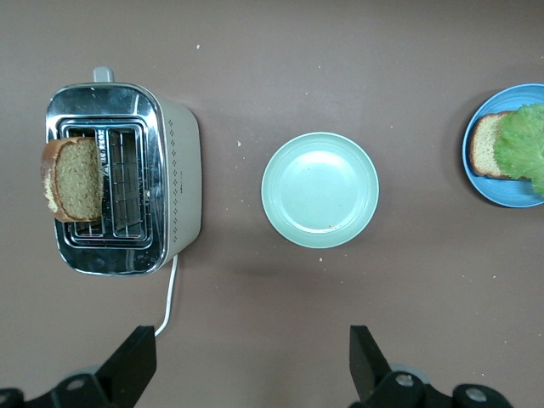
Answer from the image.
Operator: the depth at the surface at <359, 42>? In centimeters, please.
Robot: 54.8 cm
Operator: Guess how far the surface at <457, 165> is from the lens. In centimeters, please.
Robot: 56.8 cm
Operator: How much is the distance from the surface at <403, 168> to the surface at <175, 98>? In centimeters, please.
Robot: 41.8 cm
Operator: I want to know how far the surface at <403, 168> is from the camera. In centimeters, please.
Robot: 57.3 cm
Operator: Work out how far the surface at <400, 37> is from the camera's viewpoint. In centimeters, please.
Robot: 54.4 cm
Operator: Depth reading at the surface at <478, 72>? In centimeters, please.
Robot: 54.5 cm
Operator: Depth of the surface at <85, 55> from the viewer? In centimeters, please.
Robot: 57.4 cm
